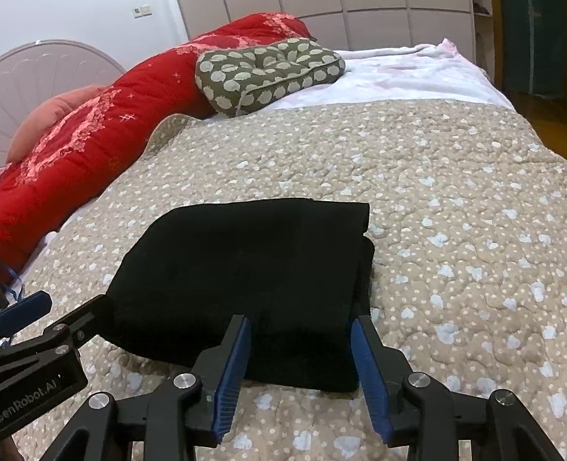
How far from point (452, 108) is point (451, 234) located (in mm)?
350

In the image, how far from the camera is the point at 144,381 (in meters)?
0.195

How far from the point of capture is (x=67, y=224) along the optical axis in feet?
1.469

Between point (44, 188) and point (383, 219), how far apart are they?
58.8 cm

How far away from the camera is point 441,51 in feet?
2.896

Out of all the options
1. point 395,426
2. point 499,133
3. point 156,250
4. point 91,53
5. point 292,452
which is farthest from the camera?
point 91,53

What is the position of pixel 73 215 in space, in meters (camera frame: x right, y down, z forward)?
(-0.415, -0.036, 0.480)

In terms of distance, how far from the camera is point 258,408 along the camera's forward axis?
16.6 cm

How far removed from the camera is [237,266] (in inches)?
8.38

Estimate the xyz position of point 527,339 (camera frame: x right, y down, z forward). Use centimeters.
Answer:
(17.0, 7.3, 14.5)

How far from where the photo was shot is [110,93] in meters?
0.617

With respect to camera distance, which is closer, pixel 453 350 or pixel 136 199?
pixel 453 350

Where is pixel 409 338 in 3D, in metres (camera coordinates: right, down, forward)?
(0.084, 0.072, 0.178)

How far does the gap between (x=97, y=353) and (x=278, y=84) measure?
67.3cm

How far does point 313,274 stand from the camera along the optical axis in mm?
191

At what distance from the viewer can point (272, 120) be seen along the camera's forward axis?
1.842ft

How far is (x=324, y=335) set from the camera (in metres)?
0.159

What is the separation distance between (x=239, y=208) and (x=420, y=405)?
220 mm

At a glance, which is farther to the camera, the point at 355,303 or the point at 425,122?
the point at 425,122

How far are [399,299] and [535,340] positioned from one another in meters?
0.112

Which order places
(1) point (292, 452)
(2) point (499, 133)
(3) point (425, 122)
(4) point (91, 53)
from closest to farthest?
(1) point (292, 452) → (2) point (499, 133) → (3) point (425, 122) → (4) point (91, 53)

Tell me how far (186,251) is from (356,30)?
6.587 ft

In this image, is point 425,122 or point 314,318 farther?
point 425,122
